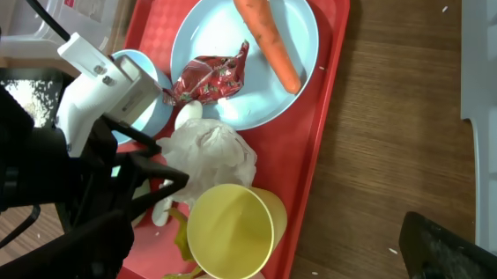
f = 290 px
In tool coordinates, the vertical delta from the gripper's pointing axis to the plate near <214, 32> is two centimetres up.
Along the gripper's pointing direction, the yellow cup lies ahead of the fingertips by fifteen centimetres.
The yellow cup is positioned to the gripper's left.
In camera coordinates, the red wrapper has a depth of thirty-two centimetres.
Depth-wise, along the approach, the plate near <214, 32> lies in front of the fingers by thirty-one centimetres.
